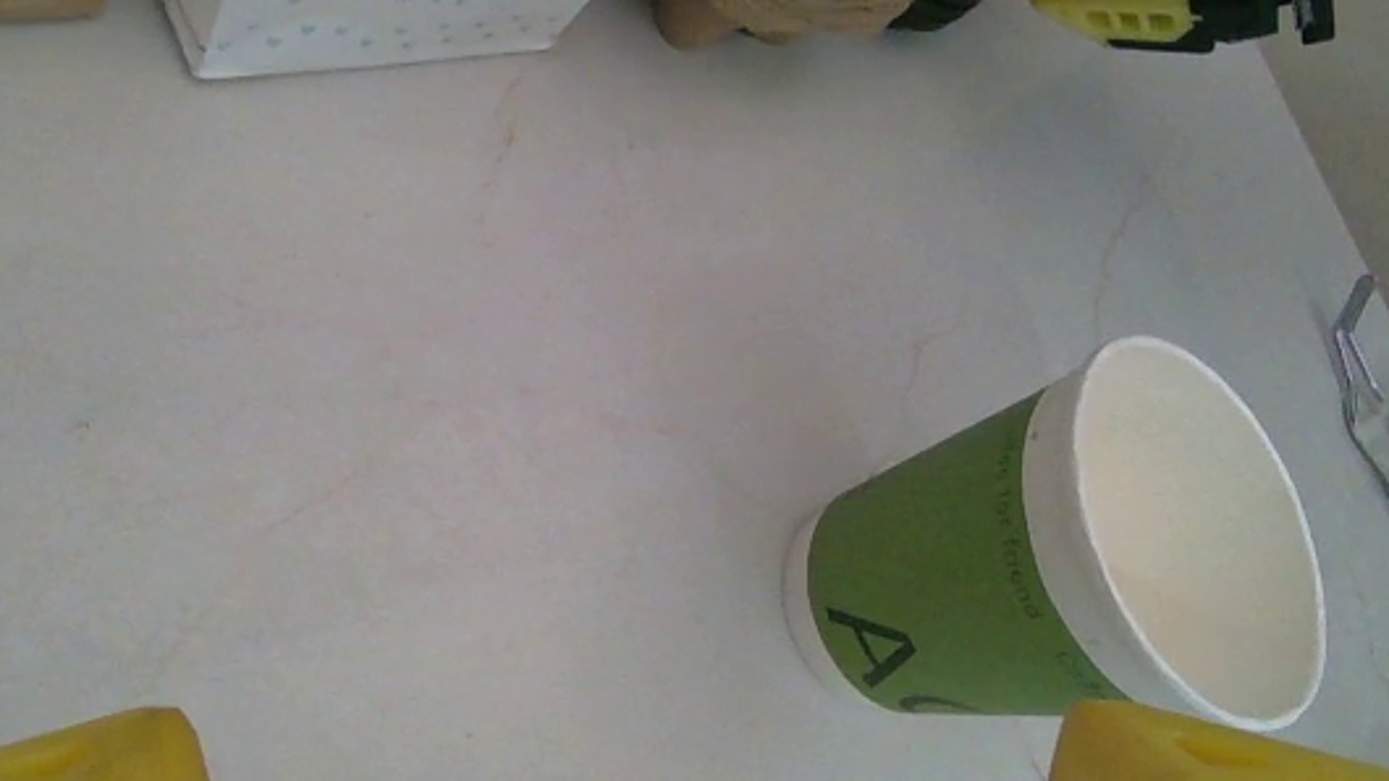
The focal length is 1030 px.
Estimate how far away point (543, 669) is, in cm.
25.2
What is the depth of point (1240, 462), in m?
0.250
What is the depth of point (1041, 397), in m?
0.232
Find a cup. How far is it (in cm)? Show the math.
Location: (1023, 562)
Edges: (1049, 713), (1068, 378)
Size in the image = sqrt((1068 - 1049)^2 + (713 - 378)^2) = 336 px
Real size ≈ 7.7 cm
Distance from the camera = focal length * real size / size in the image = 1030 * 7.7 / 336 = 23.6 cm
